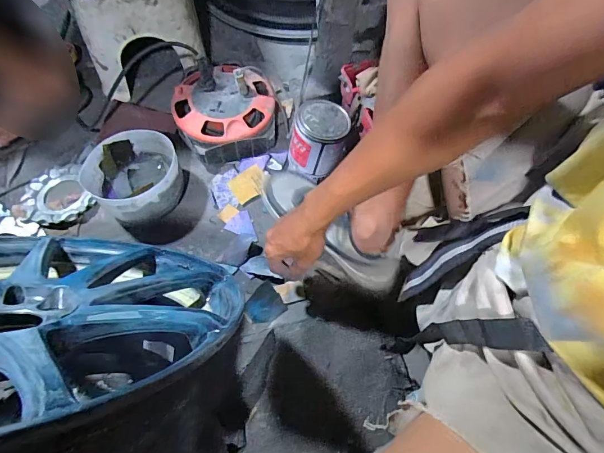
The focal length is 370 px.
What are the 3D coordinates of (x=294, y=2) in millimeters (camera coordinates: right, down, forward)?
(-17, -523, 854)

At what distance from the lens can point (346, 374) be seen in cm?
59.1

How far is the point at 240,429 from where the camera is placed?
0.541 metres

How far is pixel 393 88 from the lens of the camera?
0.426m

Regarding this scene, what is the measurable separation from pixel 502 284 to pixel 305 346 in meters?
0.377

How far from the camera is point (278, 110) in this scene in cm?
82.2

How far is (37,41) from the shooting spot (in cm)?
74.5

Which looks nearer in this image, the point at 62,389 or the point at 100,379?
the point at 62,389

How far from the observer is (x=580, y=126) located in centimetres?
34.2

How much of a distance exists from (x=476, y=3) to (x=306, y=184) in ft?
1.213

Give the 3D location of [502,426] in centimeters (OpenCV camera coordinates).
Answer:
(15.2, 15.2, 27.9)

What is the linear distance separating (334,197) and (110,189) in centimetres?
47.4

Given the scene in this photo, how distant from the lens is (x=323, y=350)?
60.5 cm

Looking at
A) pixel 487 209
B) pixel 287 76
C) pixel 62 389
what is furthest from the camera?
pixel 287 76

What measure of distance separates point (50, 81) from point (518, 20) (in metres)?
0.865

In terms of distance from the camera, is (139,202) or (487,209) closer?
(487,209)

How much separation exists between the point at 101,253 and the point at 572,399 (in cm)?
57.0

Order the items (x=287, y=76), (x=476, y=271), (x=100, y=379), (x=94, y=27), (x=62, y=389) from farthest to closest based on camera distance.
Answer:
(x=287, y=76), (x=94, y=27), (x=100, y=379), (x=476, y=271), (x=62, y=389)

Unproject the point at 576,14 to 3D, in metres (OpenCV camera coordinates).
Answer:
(0.165, -0.127, 0.218)

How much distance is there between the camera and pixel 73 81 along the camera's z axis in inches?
31.55

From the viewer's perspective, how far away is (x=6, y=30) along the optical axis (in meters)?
0.708

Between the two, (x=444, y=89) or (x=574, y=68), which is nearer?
(x=574, y=68)

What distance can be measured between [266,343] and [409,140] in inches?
16.07
